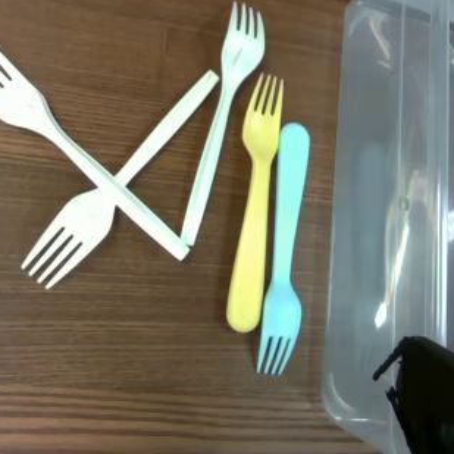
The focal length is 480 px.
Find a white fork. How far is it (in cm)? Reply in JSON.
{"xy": [11, 94], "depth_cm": 26.6}
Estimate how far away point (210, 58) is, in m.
0.310
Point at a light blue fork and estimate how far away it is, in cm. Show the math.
Position in the image: (281, 304)
Edge pixels: (276, 374), (300, 125)
Size in the image = √((300 − 276)² + (374 − 125)²) = 250 px
True size ≈ 15.7 cm
Depth = focal length × true size ÷ size in the image = 480 × 15.7 ÷ 250 = 30.1 cm
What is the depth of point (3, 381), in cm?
24.4
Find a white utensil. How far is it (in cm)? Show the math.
Position in the image: (246, 41)
Edge pixels: (202, 218), (253, 10)
Size in the image = √((253 − 202)² + (218 − 10)²) = 214 px
True size ≈ 14.4 cm
Depth = focal length × true size ÷ size in the image = 480 × 14.4 ÷ 214 = 32.3 cm
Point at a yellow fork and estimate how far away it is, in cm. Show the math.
Position in the image: (265, 109)
Edge pixels: (241, 331), (266, 77)
Size in the image = √((266 − 241)² + (331 − 77)²) = 255 px
True size ≈ 16.4 cm
Depth = focal length × true size ÷ size in the image = 480 × 16.4 ÷ 255 = 30.9 cm
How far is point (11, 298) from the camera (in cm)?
25.2
